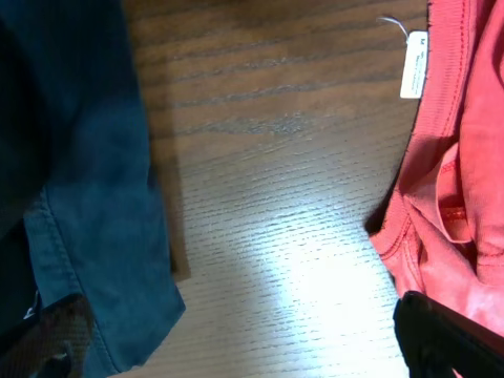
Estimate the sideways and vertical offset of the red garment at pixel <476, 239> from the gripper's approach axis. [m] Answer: Go 0.123 m to the right and 0.030 m down.
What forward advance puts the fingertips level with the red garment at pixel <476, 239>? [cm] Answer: 7.8 cm from the fingertips.
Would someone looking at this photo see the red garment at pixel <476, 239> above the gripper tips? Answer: Yes.
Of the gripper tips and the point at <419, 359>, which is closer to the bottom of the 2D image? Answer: The point at <419, 359> is closer to the bottom edge than the gripper tips.
